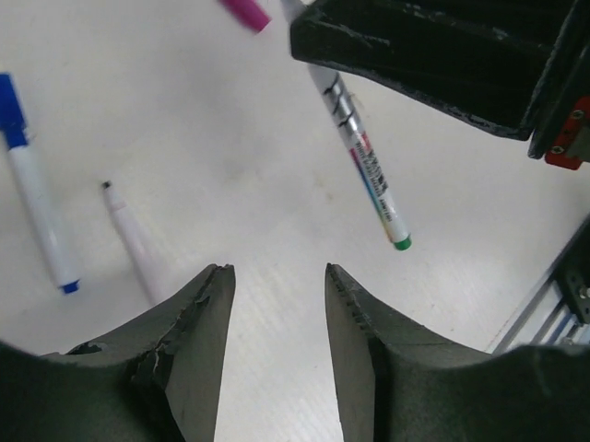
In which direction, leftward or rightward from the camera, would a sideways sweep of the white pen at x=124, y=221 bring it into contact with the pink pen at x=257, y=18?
rightward
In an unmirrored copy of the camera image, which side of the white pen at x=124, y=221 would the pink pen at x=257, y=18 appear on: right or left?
right
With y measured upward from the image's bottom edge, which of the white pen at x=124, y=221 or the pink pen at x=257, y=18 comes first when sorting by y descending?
the pink pen
